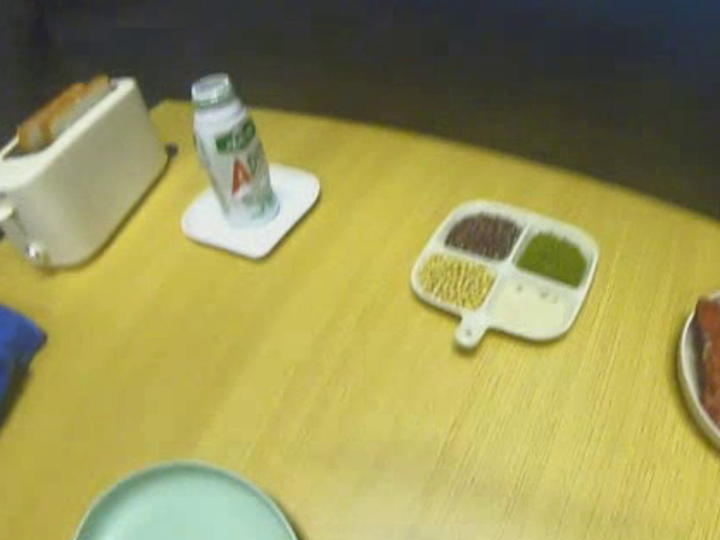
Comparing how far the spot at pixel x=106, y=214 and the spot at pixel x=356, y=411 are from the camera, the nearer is the spot at pixel x=356, y=411.
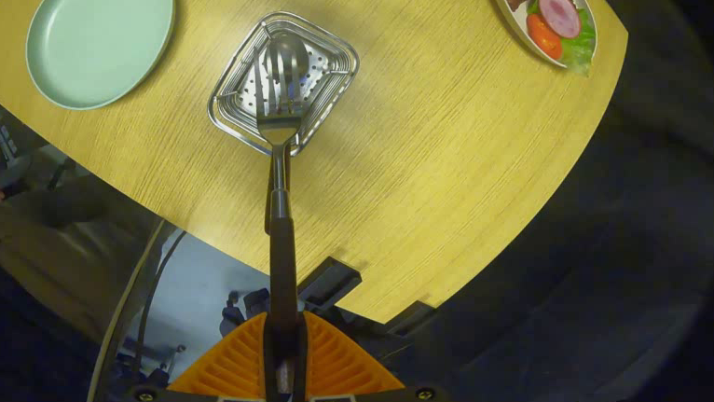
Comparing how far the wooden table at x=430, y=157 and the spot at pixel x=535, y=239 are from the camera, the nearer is the wooden table at x=430, y=157.
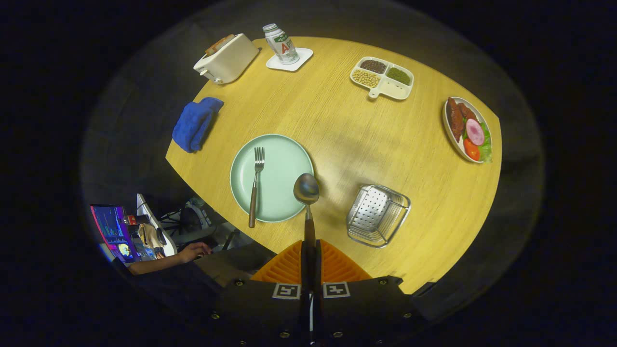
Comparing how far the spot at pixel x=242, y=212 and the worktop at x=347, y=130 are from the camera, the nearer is the worktop at x=347, y=130.
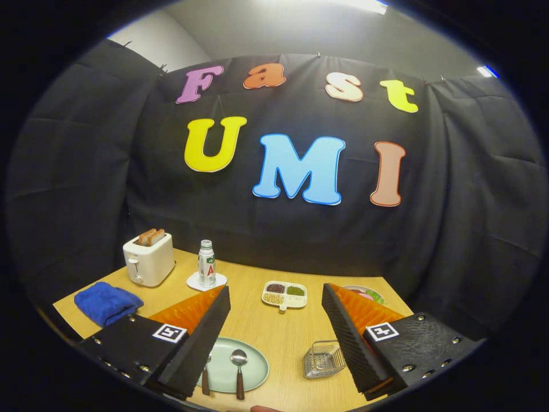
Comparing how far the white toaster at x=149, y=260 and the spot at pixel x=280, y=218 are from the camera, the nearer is the white toaster at x=149, y=260.
